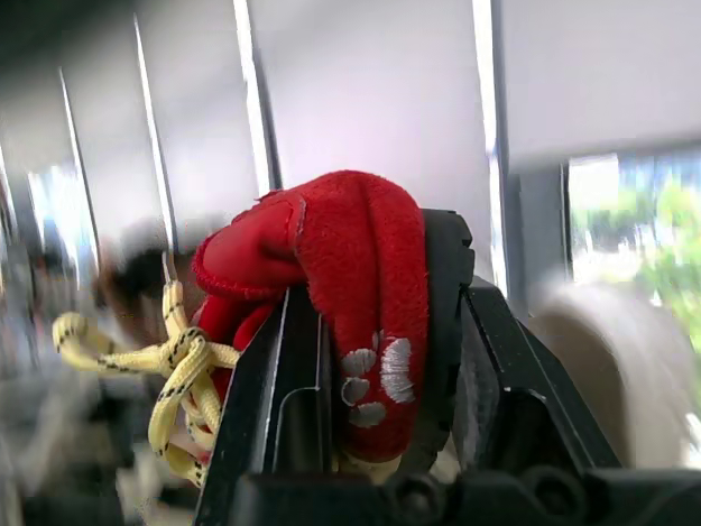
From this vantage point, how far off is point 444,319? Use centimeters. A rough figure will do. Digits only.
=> 8
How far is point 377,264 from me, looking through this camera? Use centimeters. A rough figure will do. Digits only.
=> 8
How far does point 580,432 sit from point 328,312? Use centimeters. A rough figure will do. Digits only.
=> 4
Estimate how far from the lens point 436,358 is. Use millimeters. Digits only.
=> 78
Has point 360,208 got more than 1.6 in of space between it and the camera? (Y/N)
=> Y
